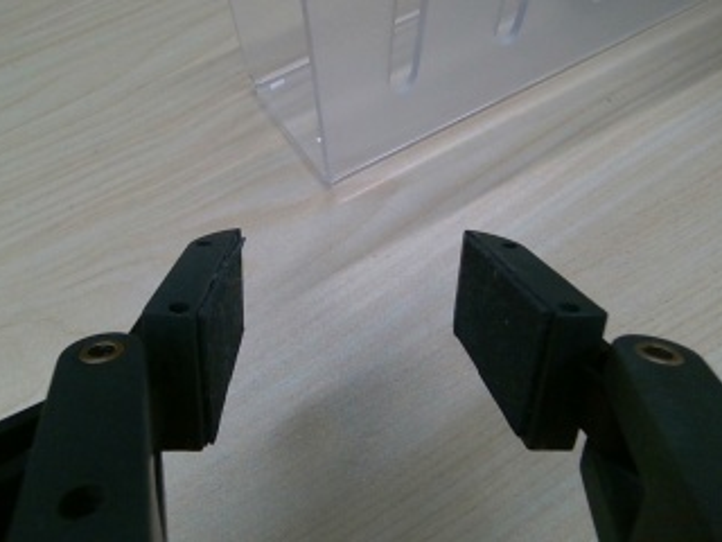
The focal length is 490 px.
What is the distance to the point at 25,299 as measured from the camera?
0.485ft

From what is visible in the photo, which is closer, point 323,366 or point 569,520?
point 569,520

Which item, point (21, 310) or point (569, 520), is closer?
point (569, 520)

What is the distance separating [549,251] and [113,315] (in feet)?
0.438

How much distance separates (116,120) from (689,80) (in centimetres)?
21.8

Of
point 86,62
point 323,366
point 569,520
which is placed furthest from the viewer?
point 86,62

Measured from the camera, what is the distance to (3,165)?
180mm

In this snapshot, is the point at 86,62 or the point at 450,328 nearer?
the point at 450,328

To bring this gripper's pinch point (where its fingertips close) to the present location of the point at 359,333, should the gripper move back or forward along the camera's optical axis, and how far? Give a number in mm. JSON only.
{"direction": "forward", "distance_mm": 32}

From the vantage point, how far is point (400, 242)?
0.155 metres

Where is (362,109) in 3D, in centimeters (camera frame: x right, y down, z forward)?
(0.0, -4.8, 14.6)

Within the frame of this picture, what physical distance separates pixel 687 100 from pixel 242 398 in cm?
18.2

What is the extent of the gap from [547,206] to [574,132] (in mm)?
36

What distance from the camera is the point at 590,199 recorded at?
16.1 centimetres

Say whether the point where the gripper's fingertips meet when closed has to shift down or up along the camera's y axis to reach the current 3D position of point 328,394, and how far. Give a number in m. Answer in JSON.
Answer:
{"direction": "down", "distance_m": 0.037}

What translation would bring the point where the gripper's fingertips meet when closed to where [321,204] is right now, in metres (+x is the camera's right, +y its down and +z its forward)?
(-0.009, -0.018, 0.056)

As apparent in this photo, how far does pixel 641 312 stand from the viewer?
0.140 meters

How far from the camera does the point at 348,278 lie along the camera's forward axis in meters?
0.149

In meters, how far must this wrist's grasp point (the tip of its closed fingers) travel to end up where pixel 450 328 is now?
0.048

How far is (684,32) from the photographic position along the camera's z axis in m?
0.201

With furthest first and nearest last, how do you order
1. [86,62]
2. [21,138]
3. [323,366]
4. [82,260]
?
[86,62]
[21,138]
[82,260]
[323,366]

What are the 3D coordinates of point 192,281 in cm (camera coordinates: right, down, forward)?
(-3.0, 0.2, 8.4)

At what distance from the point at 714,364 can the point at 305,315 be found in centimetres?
10.7

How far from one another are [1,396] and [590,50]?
0.756ft

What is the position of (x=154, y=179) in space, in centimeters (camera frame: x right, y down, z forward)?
(-7.5, -3.3, 17.3)

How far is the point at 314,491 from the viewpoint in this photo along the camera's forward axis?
0.118 metres

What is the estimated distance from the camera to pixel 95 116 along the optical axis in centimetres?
19.2
